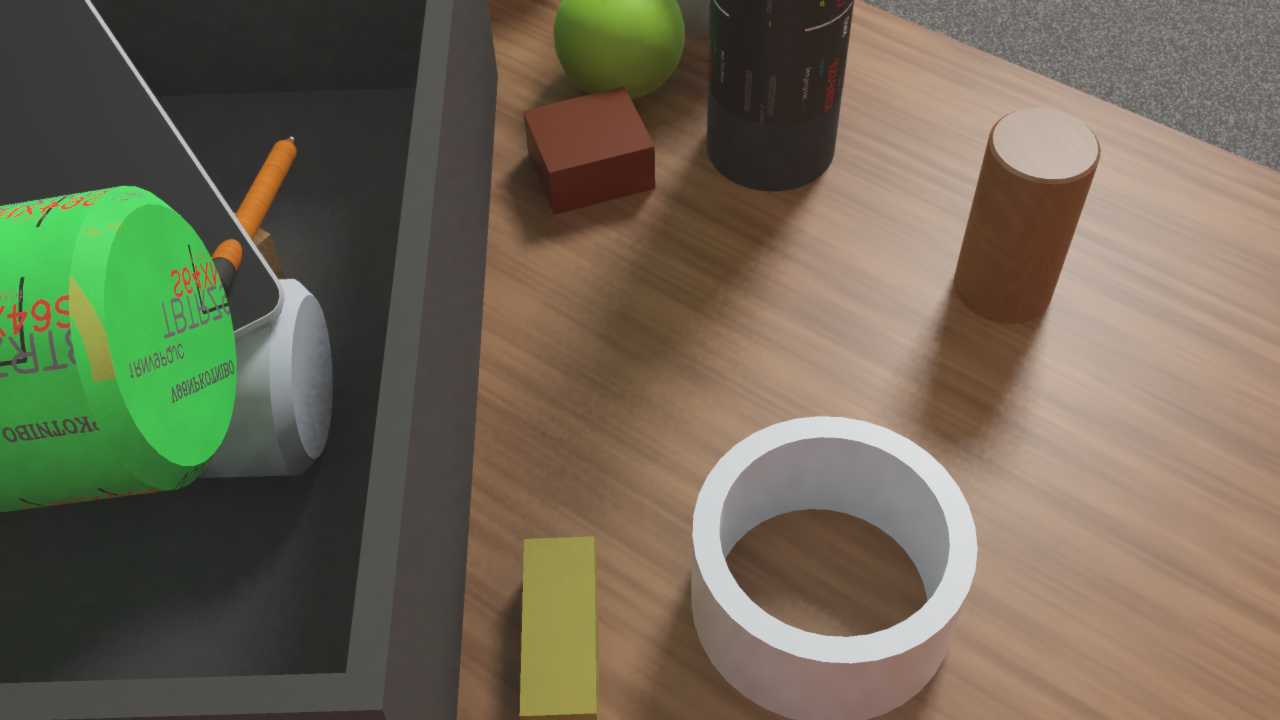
<question>Next: the cylinder at (1024, 213) or the spot at pixel (253, 162), which is closer to the camera?</question>
<answer>The cylinder at (1024, 213).</answer>
<question>Find the distance between the spot at pixel (338, 667) and the camera.</question>
<answer>~46.5 cm.</answer>
<question>How far into the scene is the spot at pixel (274, 462), counting from the camera?</question>
<answer>~47.7 cm.</answer>
<question>Note to self: check how much farther the spot at pixel (561, 296) is from the camera than the spot at pixel (113, 563).</question>
<answer>~7.8 cm.</answer>
<question>How far is the block at (559, 630) located from the spot at pixel (274, 462)?</question>
<answer>~12.0 cm.</answer>
<question>Judge whether the pen at (255, 207) lies more than 100 cm away from the camera.</question>
<answer>No.</answer>
<question>Distance between the cylinder at (1024, 213) and the pen at (255, 207) please</question>
<answer>~28.7 cm.</answer>
<question>Estimate depth: the block at (559, 630).</question>
<answer>~45.0 cm.</answer>
